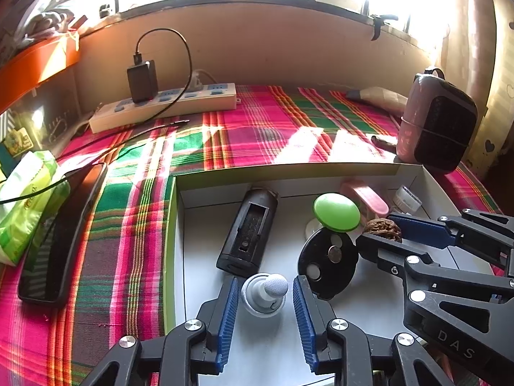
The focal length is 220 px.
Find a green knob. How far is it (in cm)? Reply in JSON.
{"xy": [336, 212], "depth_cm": 14.0}
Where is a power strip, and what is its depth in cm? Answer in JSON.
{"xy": [220, 96], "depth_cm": 28.4}
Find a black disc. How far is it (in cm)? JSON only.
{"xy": [332, 263], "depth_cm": 13.1}
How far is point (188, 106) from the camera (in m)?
0.283
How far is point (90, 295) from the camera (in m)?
0.119
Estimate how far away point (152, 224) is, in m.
0.162
